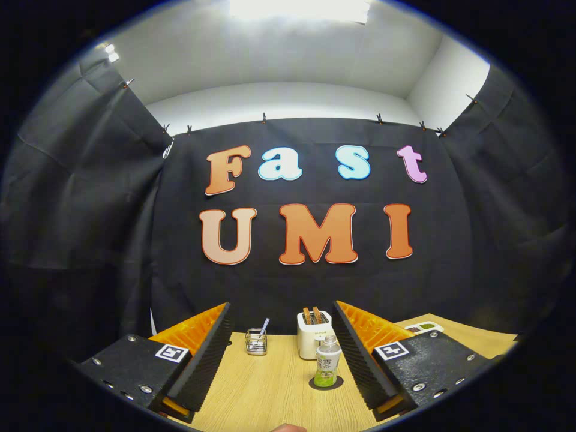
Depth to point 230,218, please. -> About 90.8 centimeters.
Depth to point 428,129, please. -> About 110.6 centimeters.
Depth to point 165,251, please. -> About 86.1 centimeters.
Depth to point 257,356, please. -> About 49.9 centimeters.
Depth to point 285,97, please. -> About 182.8 centimeters.
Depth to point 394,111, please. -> About 180.6 centimeters.
